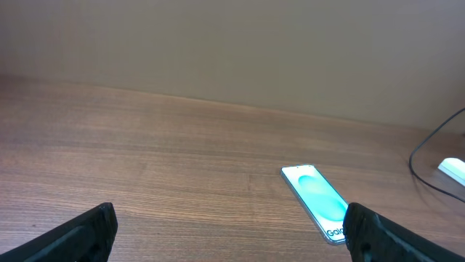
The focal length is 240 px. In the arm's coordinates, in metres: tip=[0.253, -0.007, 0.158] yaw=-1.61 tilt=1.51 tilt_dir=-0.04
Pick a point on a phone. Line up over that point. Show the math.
Phone: at (315, 200)
Spot straight below the gripper: below the picture
Offset right in the picture ≈ 0.153 m
Offset up in the picture ≈ 0.189 m
Picture right, in the arm's axes = (cos(yaw), sin(yaw)) = (cos(-1.61), sin(-1.61)) = (-0.039, -0.999)
Picture up, in the arm's axes = (-sin(yaw), cos(yaw)) = (0.999, -0.039)
Move = offset right × picture right + offset up × picture up = 0.153 × (-0.039, -0.999) + 0.189 × (0.999, -0.039) = (0.183, -0.160) m
New position = tip + move = (0.253, -0.007) + (0.183, -0.160) = (0.436, -0.167) m
Length of the move = √(0.183² + (-0.160)²) = 0.243 m
Lined up to begin with (within 0.02 m)? 0.243 ≥ 0.02, so no
